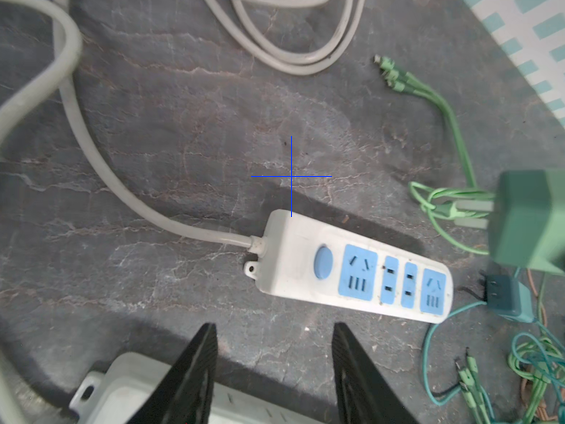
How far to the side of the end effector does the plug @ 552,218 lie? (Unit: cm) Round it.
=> Right 11 cm.
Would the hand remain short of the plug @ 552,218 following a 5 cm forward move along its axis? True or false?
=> False.
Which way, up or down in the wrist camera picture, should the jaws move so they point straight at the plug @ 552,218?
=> Up.
